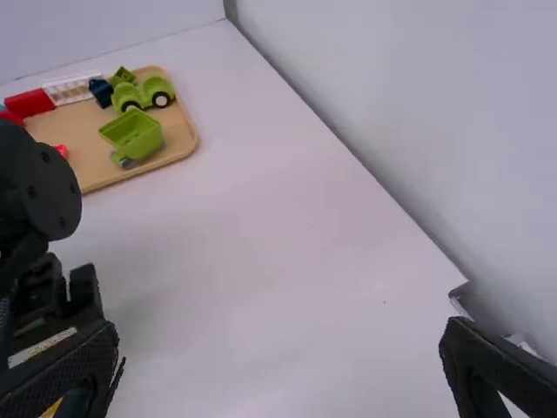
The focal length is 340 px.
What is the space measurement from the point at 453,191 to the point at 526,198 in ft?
0.254

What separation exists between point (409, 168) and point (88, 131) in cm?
47.9

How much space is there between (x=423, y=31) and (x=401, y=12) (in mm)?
33

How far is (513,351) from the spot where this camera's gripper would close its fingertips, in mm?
54

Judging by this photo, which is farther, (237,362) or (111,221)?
(111,221)

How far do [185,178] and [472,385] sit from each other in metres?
0.423

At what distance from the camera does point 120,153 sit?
1.513 ft

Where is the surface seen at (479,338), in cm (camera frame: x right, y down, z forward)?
(4.6, 2.9, 7.8)

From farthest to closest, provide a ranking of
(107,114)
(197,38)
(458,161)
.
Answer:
(197,38) → (107,114) → (458,161)

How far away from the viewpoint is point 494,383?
7.2cm

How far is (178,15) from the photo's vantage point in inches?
27.92

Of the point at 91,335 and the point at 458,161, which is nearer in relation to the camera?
the point at 91,335

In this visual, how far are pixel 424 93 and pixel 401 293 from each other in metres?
0.201

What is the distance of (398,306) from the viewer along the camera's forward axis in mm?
331

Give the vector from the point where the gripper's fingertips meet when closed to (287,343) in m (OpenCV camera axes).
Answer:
(0.007, 0.086, 0.222)

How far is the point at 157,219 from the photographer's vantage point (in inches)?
16.49

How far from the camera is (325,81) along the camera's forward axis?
0.508m

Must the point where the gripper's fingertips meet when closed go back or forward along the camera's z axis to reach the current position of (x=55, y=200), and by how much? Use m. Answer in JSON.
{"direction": "forward", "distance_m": 0.105}

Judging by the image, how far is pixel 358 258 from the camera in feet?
1.205

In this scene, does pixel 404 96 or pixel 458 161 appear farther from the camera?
pixel 404 96

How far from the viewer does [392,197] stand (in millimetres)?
452

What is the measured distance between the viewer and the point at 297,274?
1.182 ft

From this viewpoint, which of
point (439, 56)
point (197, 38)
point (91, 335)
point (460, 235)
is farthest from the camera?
point (197, 38)

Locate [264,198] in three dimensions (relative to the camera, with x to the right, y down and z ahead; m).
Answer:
(-0.019, -0.019, 0.427)

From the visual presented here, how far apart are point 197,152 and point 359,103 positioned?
0.764 feet

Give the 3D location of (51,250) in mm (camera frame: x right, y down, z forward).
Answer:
(-269, 44, 399)

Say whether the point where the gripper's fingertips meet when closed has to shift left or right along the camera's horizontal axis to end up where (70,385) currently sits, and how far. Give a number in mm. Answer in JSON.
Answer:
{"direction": "left", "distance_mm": 47}
